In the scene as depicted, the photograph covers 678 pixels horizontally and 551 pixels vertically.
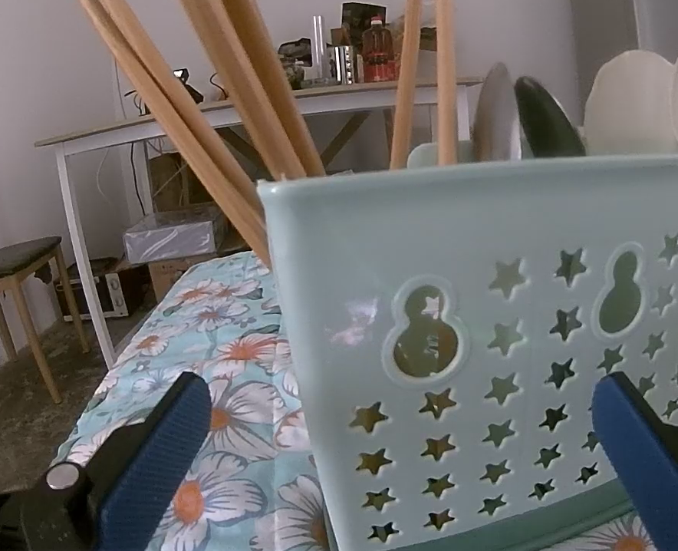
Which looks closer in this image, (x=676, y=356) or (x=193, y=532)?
(x=676, y=356)

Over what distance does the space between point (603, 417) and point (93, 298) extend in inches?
56.23

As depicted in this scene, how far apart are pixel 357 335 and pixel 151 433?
5.1 cm

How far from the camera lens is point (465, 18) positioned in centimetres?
199.4

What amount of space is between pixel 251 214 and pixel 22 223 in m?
1.892

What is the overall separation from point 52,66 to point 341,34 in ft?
4.348

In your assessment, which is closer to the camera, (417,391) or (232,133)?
(417,391)

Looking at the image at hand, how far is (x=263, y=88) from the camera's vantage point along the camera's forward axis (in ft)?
0.287

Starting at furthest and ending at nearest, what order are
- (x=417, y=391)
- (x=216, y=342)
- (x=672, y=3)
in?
(x=672, y=3) → (x=216, y=342) → (x=417, y=391)

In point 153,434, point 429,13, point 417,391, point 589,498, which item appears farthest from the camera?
point 429,13

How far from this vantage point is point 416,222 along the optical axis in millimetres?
100

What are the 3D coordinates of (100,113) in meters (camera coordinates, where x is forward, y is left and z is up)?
(2.083, 1.235, 0.789)

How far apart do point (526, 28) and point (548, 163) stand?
2.402 metres

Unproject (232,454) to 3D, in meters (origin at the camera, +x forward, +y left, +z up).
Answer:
(0.212, 0.053, -0.086)

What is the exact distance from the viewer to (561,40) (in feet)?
6.537

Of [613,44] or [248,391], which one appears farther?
[613,44]

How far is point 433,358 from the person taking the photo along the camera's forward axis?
0.371ft

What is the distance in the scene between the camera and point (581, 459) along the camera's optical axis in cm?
13.2

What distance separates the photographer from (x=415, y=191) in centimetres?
9.7

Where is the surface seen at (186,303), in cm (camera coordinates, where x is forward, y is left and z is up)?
(44.2, 14.8, -2.8)

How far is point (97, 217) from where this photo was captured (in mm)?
2088

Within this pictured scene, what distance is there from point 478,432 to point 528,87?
96 mm

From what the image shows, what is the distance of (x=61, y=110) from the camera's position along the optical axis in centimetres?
178.5
